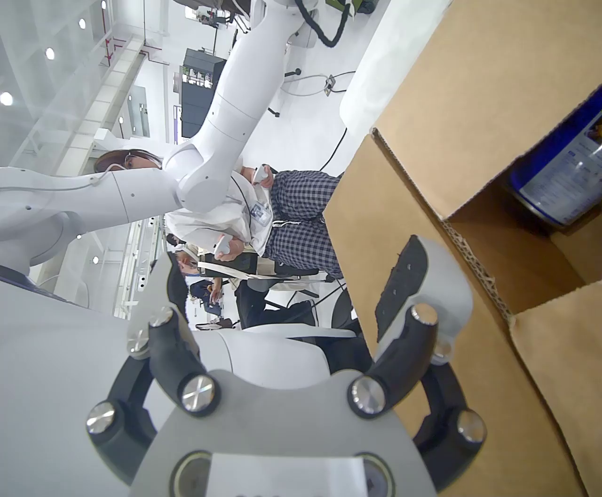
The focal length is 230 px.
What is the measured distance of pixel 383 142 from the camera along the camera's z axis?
20.2cm

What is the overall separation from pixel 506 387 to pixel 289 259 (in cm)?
83.3

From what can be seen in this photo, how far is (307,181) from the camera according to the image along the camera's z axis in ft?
2.711

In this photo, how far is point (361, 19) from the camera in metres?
1.392

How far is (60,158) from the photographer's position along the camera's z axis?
3.891 metres

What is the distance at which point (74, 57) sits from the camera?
12.327ft

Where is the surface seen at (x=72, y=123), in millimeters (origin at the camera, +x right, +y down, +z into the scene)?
(-4314, -2269, 4032)

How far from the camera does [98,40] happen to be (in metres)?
4.199

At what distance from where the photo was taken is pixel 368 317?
204 millimetres

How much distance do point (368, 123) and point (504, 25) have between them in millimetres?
352

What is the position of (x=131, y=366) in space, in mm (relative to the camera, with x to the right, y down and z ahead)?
(-55, 43, 73)

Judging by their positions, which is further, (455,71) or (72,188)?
(72,188)

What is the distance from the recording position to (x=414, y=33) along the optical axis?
0.340 m

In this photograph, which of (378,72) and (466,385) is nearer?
(466,385)

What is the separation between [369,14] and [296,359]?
6.394 ft

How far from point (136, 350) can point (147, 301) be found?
0.76 inches

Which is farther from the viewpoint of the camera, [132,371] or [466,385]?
[466,385]
